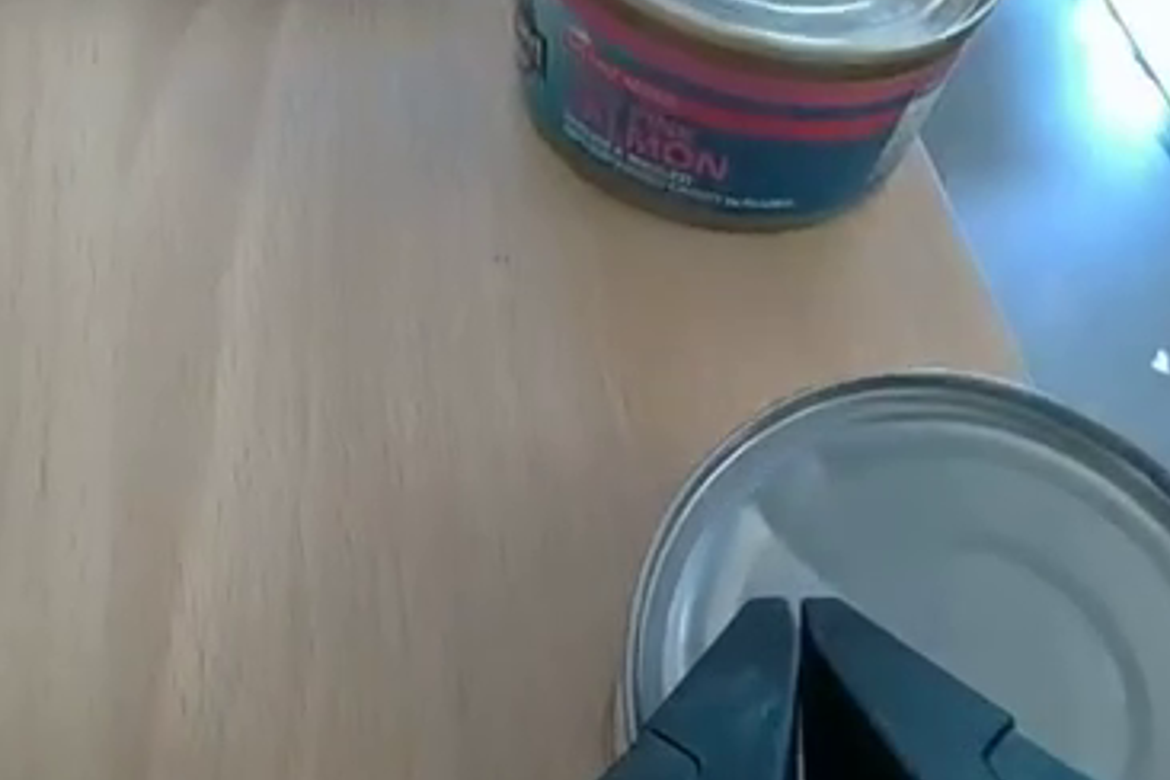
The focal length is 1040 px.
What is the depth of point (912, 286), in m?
0.194
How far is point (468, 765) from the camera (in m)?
0.136
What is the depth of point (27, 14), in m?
0.183
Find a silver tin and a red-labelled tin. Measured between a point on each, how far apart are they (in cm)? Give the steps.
Silver tin: at (995, 637), depth: about 13.4 cm
Red-labelled tin: at (756, 30), depth: about 15.4 cm
Gap across the image: about 9.2 cm
Depth gap = 15.4 - 13.4 = 2.0 cm
Distance = sqrt(gap across the image^2 + depth gap^2) = sqrt(9.2^2 + 2.0^2) = 9.4 cm
